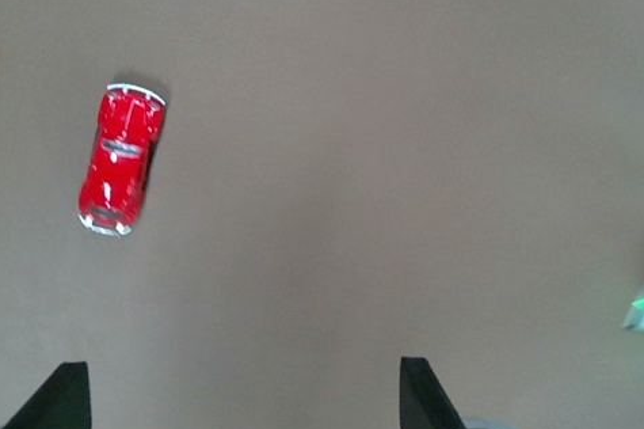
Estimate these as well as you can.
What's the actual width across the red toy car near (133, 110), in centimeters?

4.2 cm.

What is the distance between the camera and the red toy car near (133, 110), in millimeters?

385 mm.

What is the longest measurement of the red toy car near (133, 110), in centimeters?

11.9 cm.

